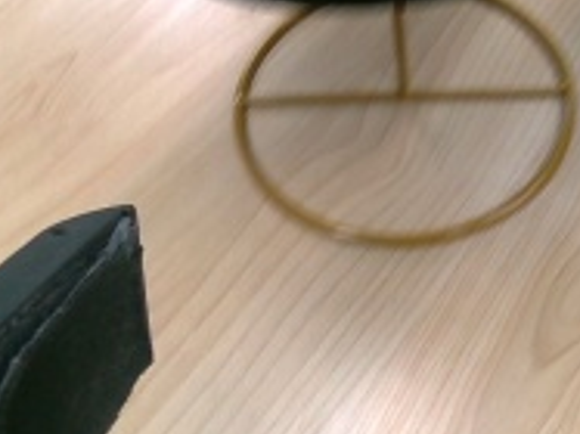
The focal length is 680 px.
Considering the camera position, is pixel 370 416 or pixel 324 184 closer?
pixel 370 416

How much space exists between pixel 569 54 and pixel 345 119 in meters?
0.111

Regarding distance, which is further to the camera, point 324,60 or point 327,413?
point 324,60

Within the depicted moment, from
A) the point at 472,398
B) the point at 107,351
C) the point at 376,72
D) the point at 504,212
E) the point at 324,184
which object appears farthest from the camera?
the point at 376,72

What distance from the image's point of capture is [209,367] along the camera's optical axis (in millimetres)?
262

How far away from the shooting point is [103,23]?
37.1 centimetres

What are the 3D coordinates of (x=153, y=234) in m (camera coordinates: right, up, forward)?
(-0.057, -0.007, 0.297)

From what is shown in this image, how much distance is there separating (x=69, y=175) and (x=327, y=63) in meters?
0.131

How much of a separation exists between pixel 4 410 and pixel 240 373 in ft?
0.646

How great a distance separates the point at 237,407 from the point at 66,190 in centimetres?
13.3

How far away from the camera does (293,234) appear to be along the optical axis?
0.932 feet

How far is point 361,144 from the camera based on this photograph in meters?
0.300

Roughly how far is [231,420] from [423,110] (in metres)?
0.157

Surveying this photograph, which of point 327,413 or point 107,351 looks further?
point 327,413

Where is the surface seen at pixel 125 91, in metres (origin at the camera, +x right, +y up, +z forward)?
(-0.080, 0.062, 0.343)

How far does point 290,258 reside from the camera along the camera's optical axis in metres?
0.279

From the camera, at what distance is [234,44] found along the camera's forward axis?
13.63 inches

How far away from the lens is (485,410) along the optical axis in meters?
0.233

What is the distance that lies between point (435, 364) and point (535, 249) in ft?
0.203

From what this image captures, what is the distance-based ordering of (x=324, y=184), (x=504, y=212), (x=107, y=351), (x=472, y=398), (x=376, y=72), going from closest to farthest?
(x=107, y=351)
(x=472, y=398)
(x=504, y=212)
(x=324, y=184)
(x=376, y=72)

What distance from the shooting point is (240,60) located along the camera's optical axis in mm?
340

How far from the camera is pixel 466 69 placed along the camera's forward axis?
31.0cm

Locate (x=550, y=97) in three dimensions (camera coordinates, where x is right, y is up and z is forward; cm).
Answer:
(11.8, 5.4, 29.4)
